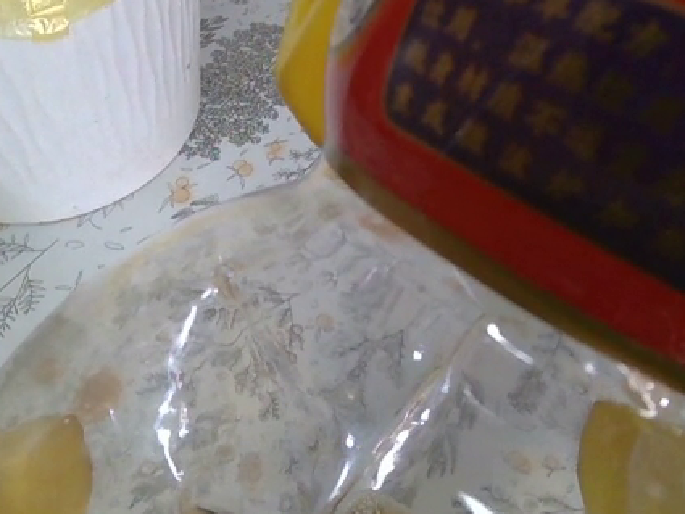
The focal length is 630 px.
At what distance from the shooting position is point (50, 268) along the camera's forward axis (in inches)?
15.03

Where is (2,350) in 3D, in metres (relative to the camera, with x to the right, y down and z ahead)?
(-0.195, 0.053, 0.354)

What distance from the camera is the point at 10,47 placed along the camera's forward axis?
0.859 ft

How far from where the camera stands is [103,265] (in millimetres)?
387

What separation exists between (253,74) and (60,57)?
21.4 cm

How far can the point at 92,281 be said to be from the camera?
0.380 meters

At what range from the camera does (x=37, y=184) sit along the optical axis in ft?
1.172

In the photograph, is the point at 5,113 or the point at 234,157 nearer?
the point at 5,113

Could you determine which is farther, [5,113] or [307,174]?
[307,174]

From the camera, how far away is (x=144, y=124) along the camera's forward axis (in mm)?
370

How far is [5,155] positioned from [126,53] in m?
0.087

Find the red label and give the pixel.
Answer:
(569, 68)

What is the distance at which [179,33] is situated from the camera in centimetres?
35.2

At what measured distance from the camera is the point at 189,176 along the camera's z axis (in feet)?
1.402

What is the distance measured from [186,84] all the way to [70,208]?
108 millimetres

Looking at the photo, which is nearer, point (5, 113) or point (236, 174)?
point (5, 113)

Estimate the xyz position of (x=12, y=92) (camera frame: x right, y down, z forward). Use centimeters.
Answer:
(-15.8, -7.9, 28.8)
